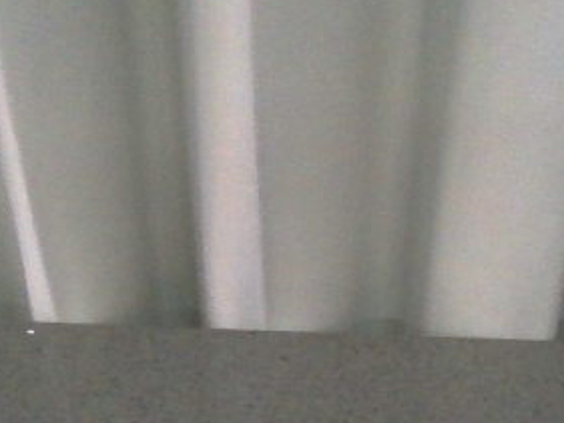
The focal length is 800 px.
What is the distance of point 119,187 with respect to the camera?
56.2cm

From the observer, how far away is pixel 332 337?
56.7 cm

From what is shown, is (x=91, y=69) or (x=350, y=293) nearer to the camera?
(x=91, y=69)

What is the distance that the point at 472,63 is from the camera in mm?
490

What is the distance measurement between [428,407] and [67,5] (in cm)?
33.2

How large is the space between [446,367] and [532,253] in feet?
0.316

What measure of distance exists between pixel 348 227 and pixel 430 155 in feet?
0.250

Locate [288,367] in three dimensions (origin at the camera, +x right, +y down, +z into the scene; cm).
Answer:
(0.4, 10.6, 53.4)

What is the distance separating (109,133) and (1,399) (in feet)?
0.620

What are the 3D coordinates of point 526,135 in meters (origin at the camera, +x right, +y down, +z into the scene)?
(0.151, -0.046, 0.498)

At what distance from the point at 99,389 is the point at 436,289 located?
0.808ft

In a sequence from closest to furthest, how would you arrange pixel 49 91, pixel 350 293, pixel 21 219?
1. pixel 49 91
2. pixel 21 219
3. pixel 350 293

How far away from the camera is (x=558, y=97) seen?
0.483 m

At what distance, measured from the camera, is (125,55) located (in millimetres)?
523

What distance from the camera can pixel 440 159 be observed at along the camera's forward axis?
53.0 cm

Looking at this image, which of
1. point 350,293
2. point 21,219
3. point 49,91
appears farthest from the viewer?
point 350,293

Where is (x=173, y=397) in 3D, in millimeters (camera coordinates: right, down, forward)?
(-70, 120, 506)

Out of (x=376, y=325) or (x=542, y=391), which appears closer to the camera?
(x=542, y=391)

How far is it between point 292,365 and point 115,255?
0.506 feet

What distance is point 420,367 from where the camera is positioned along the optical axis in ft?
1.752

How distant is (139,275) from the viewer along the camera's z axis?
1.975 ft

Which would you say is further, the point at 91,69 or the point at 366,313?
the point at 366,313

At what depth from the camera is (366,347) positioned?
55.6cm
